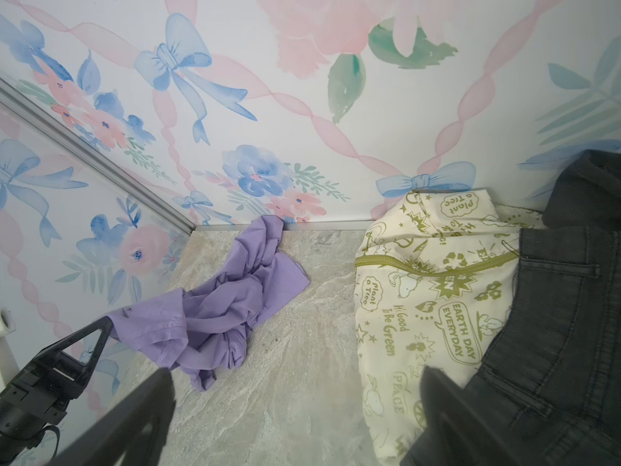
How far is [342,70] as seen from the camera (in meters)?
0.314

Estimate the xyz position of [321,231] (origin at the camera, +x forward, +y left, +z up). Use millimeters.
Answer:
(567, -21, 2)

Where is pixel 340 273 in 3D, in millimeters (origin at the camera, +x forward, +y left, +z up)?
(494, -55, -73)

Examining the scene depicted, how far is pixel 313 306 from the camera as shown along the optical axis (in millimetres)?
486

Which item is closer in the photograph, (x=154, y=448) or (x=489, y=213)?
(x=154, y=448)

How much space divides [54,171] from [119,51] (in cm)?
37.0

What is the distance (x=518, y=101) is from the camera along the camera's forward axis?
0.973 feet

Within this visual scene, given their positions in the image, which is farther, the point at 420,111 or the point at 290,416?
the point at 290,416

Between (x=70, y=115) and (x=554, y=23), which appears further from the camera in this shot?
(x=70, y=115)

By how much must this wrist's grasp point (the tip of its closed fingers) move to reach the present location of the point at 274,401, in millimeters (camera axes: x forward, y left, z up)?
(338, 55, -213)

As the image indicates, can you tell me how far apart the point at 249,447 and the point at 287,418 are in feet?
0.249

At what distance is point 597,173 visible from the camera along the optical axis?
29.6cm

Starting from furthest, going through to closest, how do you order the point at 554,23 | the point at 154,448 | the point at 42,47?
1. the point at 42,47
2. the point at 554,23
3. the point at 154,448

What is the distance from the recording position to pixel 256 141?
44.9 cm

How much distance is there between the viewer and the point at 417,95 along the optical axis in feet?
1.039

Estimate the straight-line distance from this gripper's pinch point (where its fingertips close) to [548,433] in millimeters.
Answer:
287

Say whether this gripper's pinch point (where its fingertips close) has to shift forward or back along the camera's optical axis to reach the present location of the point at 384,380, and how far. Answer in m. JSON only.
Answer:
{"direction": "forward", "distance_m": 0.264}

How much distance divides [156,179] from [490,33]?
683 millimetres

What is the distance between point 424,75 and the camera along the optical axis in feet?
0.974

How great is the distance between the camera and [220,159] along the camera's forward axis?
0.512 metres

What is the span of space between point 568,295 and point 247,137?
0.460 m

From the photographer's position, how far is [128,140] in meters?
0.537

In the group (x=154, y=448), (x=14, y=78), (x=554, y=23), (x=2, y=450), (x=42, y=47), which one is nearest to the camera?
(x=154, y=448)

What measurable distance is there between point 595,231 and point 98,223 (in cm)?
88.4

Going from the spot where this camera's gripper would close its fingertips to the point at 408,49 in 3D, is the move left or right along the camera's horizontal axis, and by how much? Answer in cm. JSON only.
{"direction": "right", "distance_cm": 10.8}

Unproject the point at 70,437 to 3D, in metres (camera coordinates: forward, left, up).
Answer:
(0.566, 0.548, -0.439)

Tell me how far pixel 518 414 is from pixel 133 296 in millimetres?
815
